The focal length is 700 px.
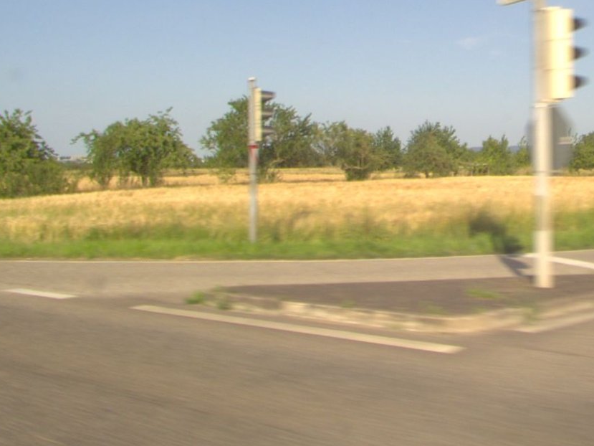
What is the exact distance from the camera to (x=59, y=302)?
9.99m

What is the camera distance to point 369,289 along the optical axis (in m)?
9.05

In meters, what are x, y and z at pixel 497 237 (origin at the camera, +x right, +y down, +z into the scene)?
(5.37, 0.40, 18.41)

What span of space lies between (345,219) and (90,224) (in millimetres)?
6399

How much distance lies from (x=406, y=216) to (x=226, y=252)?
6.13 metres

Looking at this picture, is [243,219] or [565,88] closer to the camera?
[565,88]

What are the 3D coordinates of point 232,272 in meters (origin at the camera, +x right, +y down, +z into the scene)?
(-1.04, 0.81, 12.72)

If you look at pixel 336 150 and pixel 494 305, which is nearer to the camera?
pixel 494 305

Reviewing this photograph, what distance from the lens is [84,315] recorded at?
8.92 metres

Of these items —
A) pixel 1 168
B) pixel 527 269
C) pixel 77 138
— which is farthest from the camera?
pixel 77 138

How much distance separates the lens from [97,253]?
15873 mm

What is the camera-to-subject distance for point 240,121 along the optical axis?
181ft

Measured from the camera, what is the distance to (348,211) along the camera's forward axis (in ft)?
68.1

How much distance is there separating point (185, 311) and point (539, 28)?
5.51 m

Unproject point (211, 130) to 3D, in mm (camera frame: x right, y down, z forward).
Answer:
(-6444, -7072, 57929)

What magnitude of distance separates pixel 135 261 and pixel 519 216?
9.91 meters

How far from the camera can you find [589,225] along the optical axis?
62.5 ft

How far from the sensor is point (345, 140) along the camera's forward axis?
5454 centimetres

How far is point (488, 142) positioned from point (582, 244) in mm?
56279

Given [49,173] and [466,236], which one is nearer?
[466,236]

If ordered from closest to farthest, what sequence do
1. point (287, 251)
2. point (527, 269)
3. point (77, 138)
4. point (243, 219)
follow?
point (527, 269)
point (287, 251)
point (243, 219)
point (77, 138)

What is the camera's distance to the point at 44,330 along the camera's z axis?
810 centimetres

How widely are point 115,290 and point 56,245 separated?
20.6 feet
